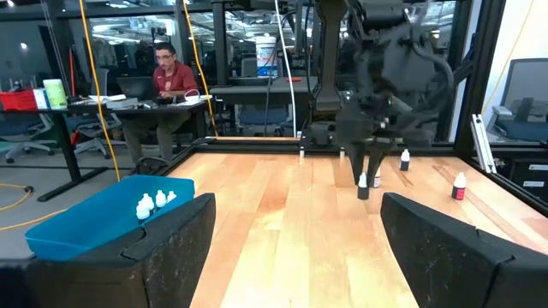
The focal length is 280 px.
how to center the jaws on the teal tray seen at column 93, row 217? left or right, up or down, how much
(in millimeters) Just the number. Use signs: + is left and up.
[+287, -173]
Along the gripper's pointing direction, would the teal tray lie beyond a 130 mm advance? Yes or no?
Yes
